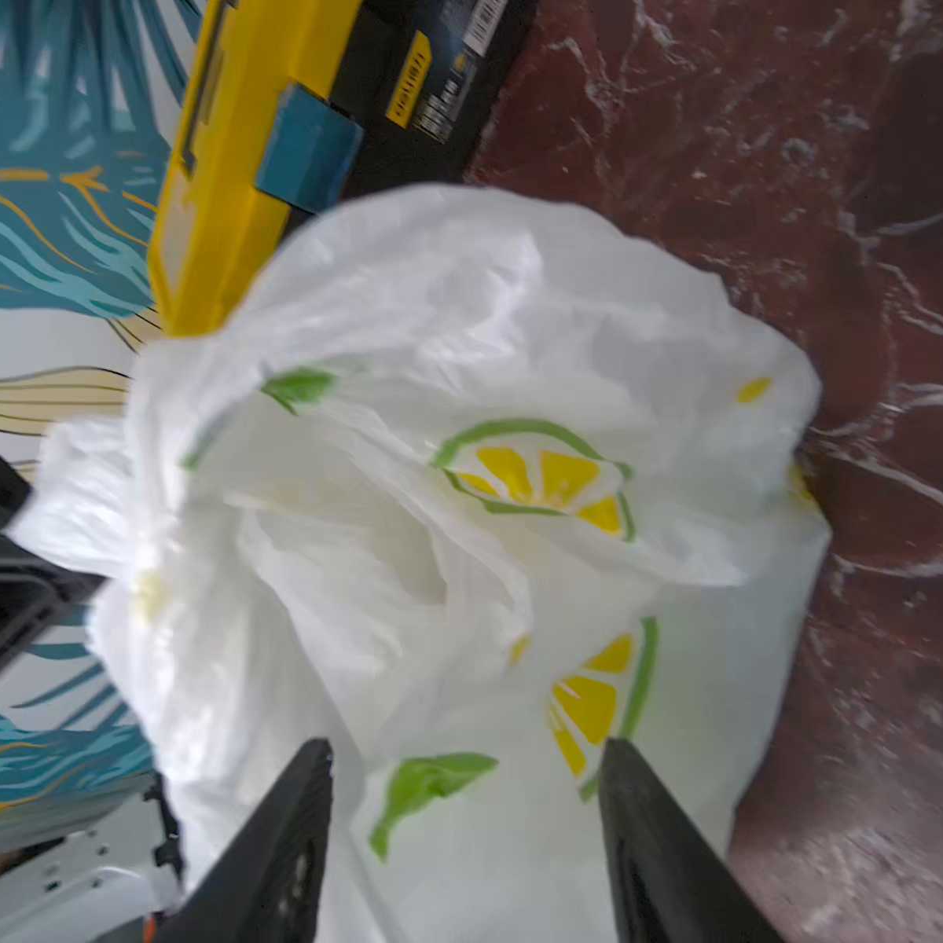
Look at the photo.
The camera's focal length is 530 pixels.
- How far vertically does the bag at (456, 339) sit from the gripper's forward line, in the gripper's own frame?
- Target offset 0.060 m up.
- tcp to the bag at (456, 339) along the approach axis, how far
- About 0.049 m along the axis.
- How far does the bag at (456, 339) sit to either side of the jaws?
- Should be 0.002 m left.
